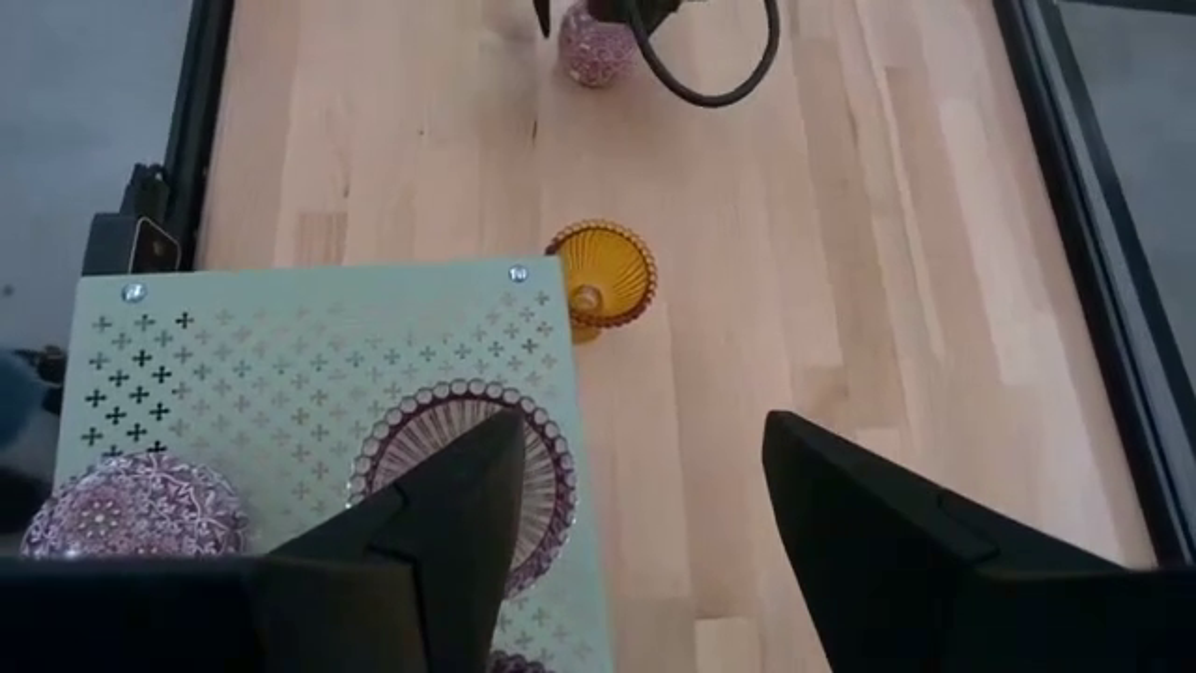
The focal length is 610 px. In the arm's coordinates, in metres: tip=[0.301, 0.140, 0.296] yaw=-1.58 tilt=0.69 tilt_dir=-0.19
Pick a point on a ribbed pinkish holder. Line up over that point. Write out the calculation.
Ribbed pinkish holder: at (539, 490)
Where the gripper would land: (541, 503)
Gap right in the picture ≈ -0.015 m
Gap up in the picture ≈ -0.005 m (measured parallel to the ground, though from here the point appears above the landing spot)
Picture right, in the arm's axes = (cos(yaw), sin(yaw)) = (cos(-1.58), sin(-1.58)) = (-0.009, -1.000)
Picture up, in the arm's axes = (-sin(yaw), cos(yaw)) = (1.000, -0.009)
Move = gap right × picture right + gap up × picture up = -0.015 × (-0.009, -1.000) + (-0.005) × (1.000, -0.009) = (-0.005, 0.015) m
Target = tip + move = (0.301, 0.140) + (-0.005, 0.015) = (0.296, 0.155) m
Distance to move = √((-0.005)² + 0.015²) = 0.016 m
Lined up already (within 0.02 m)? 0.016 < 0.02, so yes
